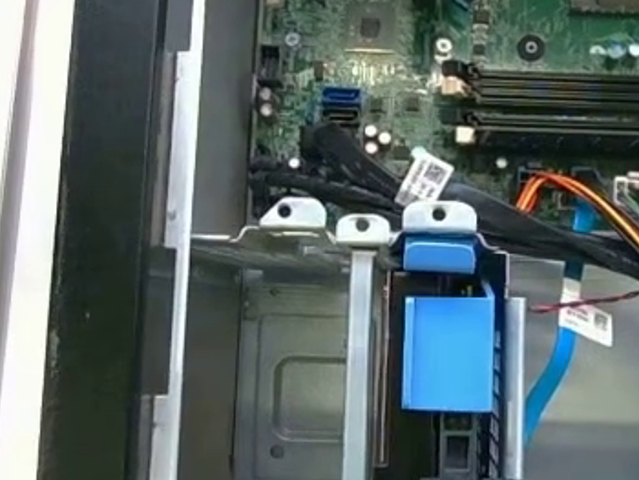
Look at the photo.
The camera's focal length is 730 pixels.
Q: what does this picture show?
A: it shows the inside of an open computer case, with a green circuit board at the top, black and coloured cables, and a metal bay holding a blue plastic part.
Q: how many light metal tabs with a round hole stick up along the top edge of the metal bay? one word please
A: three
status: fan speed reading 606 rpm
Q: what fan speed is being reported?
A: the fan speed is reported as 606 rpm.
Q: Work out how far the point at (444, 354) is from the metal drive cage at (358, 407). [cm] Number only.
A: 2.4
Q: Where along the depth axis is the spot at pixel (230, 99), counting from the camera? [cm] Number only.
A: 27.6
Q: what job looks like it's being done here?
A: it looks like someone is working on the inside of an opened computer.
